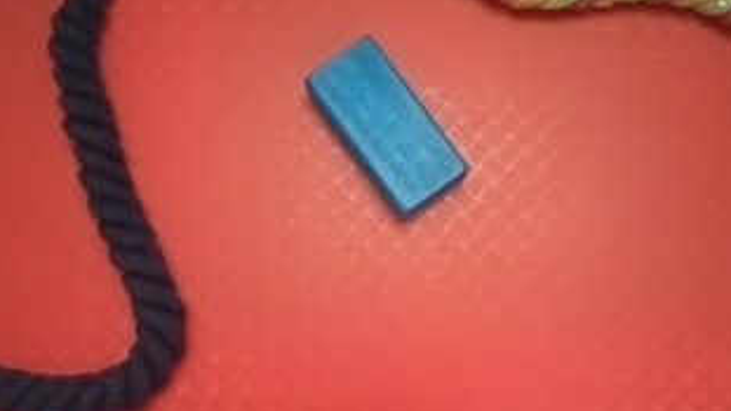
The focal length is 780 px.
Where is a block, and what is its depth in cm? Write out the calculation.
Pixel: (358, 90)
Endpoints: (336, 59), (436, 195)
Apparent size = sqrt((436 - 336)**2 + (195 - 59)**2) = 169 px
True size ~ 6.2 cm
Depth = focal length * true size / apparent size = 780 * 6.2 / 169 = 28.6 cm
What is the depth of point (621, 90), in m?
0.295
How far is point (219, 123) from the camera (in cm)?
29.0
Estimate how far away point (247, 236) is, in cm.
28.8
